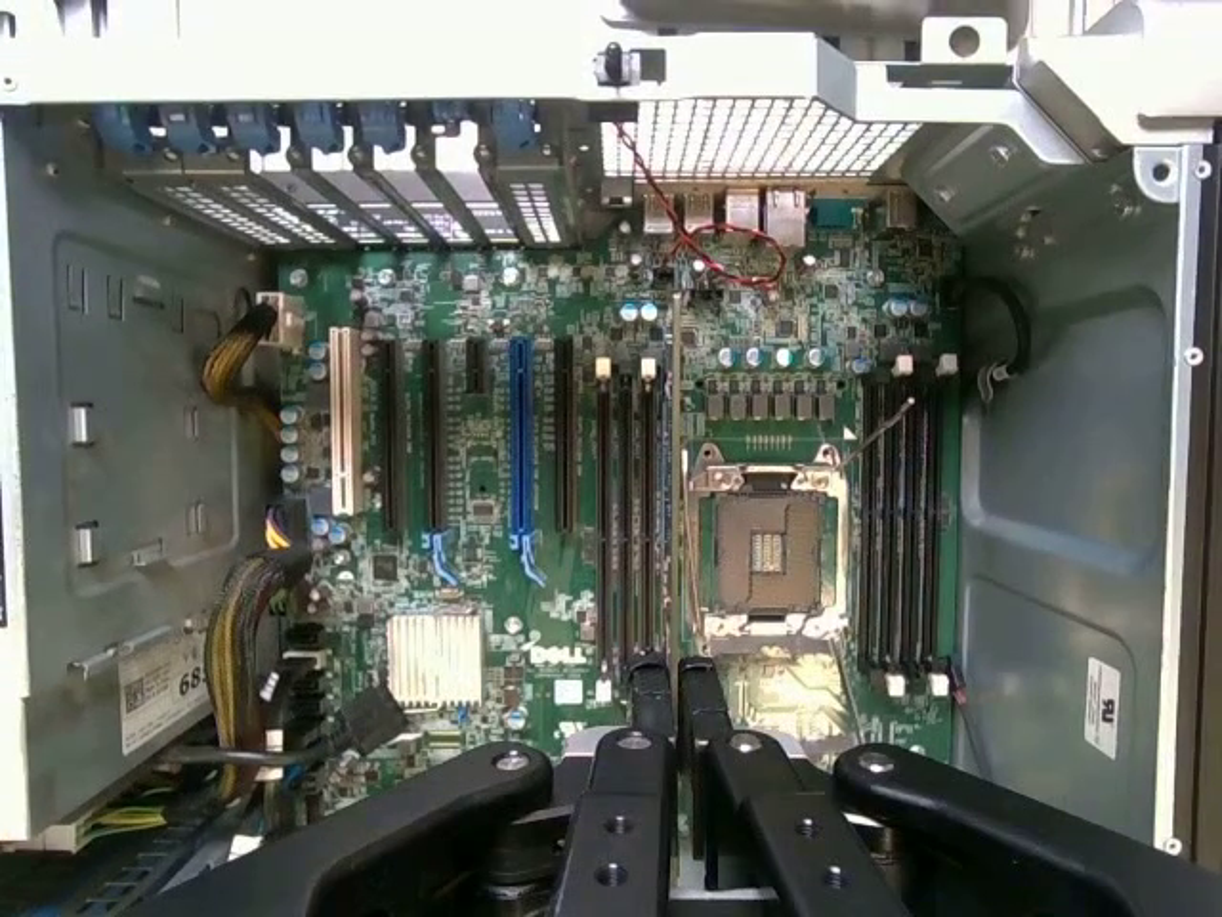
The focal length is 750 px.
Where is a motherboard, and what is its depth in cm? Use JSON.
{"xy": [566, 463], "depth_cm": 35.1}
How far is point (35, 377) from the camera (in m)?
0.218
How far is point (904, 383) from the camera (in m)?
0.347
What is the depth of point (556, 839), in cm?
9.8
